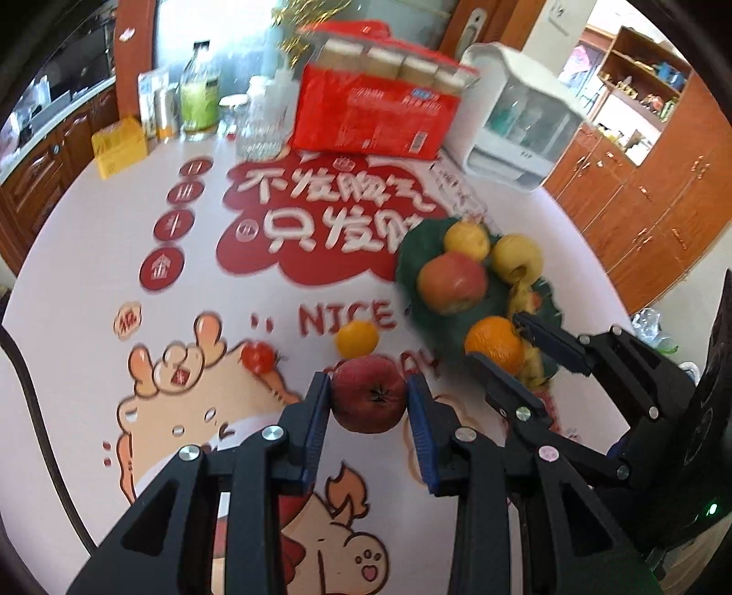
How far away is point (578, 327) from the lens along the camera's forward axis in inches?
14.05

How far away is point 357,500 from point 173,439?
5.95 inches

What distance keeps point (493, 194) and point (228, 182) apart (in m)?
0.48

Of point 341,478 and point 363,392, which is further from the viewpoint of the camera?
point 341,478

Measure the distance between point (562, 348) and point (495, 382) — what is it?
0.05m

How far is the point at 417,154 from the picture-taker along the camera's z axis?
1.516 feet

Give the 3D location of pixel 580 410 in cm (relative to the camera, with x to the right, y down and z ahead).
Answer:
(28.9, 13.3, 27.5)

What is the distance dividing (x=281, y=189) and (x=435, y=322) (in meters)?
0.26

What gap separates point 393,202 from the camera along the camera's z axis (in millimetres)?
381

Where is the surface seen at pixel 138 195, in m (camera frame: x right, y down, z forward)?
(-0.322, -0.165, 0.280)

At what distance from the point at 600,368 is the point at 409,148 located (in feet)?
1.53

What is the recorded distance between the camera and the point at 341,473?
190 millimetres

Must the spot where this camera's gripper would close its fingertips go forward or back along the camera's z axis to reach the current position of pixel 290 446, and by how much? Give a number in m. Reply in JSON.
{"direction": "back", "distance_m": 0.057}

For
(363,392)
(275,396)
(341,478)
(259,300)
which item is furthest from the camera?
(259,300)

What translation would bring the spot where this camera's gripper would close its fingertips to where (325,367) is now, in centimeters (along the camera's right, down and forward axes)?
(-3.3, 1.4, 10.2)

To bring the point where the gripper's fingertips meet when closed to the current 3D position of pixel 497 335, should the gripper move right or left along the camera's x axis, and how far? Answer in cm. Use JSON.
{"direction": "right", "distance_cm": 7.7}

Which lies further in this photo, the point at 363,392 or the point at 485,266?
the point at 485,266

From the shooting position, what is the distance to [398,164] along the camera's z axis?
17.76 inches

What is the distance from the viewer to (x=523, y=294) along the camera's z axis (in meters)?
0.28

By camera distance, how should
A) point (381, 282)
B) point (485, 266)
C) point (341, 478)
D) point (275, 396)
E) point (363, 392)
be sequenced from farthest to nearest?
point (485, 266)
point (381, 282)
point (275, 396)
point (341, 478)
point (363, 392)

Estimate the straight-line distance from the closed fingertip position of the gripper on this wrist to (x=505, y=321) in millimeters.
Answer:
96

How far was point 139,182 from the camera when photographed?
0.29m

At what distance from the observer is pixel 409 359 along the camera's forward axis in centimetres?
25.6

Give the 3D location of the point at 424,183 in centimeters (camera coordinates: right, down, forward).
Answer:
(10.1, -21.4, 43.4)

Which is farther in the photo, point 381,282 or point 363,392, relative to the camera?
point 381,282

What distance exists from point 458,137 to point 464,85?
0.12 m

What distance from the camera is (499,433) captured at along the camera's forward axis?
236 millimetres
